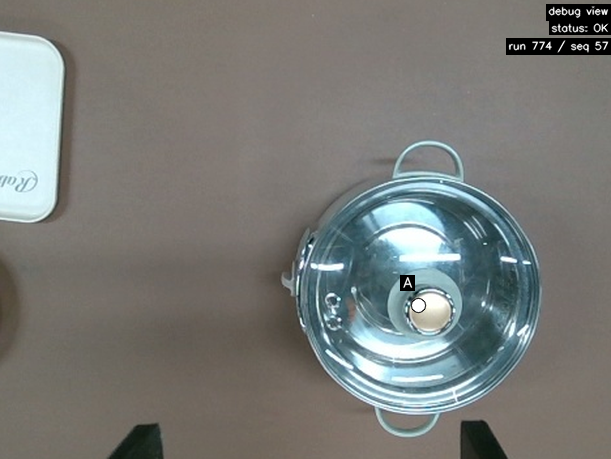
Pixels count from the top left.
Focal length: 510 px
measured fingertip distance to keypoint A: 30.2 cm
